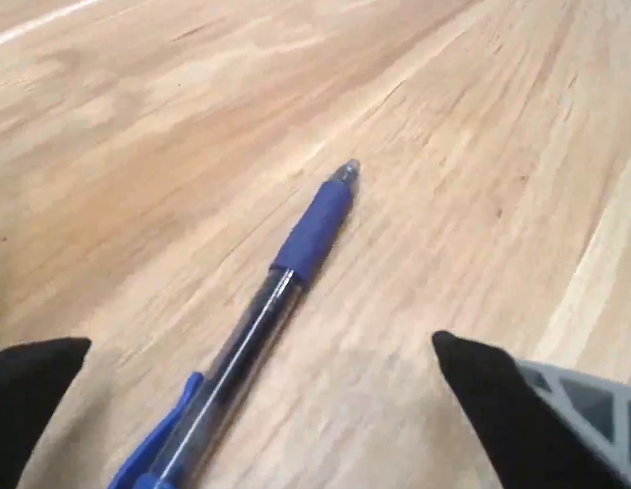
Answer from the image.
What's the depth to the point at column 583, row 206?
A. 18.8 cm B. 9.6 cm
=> A. 18.8 cm
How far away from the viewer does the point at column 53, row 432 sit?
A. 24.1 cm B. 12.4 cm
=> B. 12.4 cm
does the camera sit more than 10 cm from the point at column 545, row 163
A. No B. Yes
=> B. Yes
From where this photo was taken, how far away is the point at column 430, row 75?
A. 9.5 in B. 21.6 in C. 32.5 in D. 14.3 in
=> A. 9.5 in
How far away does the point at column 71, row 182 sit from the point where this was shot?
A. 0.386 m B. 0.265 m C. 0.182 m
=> C. 0.182 m
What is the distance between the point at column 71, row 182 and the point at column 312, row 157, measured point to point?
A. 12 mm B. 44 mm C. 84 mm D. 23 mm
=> C. 84 mm
